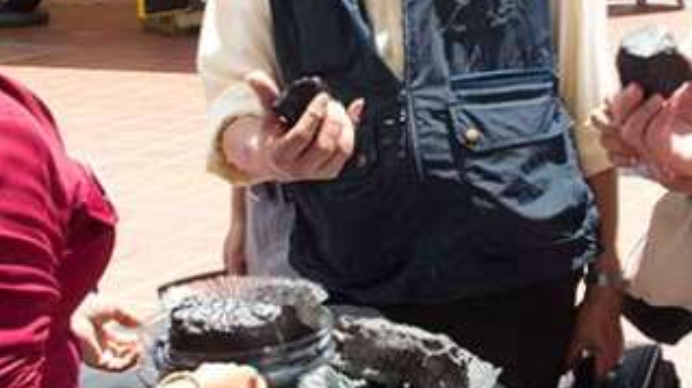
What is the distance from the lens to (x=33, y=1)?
46.3ft

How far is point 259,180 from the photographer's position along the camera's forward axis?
2.39 metres

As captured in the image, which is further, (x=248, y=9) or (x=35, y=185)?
(x=248, y=9)

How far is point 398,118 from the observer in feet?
7.70

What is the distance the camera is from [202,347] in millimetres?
2036

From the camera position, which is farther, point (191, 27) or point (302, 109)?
point (191, 27)

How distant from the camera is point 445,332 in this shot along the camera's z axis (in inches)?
94.5

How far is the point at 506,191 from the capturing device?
91.8 inches

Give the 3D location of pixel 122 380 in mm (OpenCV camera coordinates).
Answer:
(-323, 272, 2203)

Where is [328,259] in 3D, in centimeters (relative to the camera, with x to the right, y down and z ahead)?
(-3, 11, 247)

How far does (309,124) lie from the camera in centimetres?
215

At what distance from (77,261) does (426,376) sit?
549mm

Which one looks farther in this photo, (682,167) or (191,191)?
(191,191)

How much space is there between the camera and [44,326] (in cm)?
145

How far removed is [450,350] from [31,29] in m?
12.3

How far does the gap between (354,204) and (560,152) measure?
0.36m

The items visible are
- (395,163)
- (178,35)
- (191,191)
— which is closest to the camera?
(395,163)

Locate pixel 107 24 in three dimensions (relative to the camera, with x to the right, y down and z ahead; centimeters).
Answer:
(-220, -158, 1396)

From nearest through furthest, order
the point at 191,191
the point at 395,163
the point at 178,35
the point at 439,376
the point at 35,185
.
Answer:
the point at 35,185, the point at 439,376, the point at 395,163, the point at 191,191, the point at 178,35

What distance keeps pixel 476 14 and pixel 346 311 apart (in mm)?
525

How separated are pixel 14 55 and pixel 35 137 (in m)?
10.7

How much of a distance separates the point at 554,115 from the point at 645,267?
0.97ft

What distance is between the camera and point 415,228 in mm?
2361
